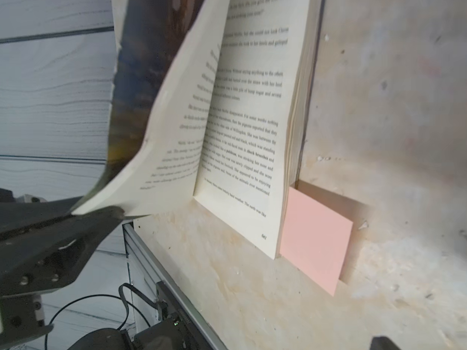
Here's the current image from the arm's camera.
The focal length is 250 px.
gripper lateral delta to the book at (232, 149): 4.1 cm to the left.
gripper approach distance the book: 16.2 cm.
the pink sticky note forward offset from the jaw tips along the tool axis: 8.4 cm.
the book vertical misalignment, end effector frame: 1.9 cm up.
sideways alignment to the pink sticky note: 2.7 cm to the right.
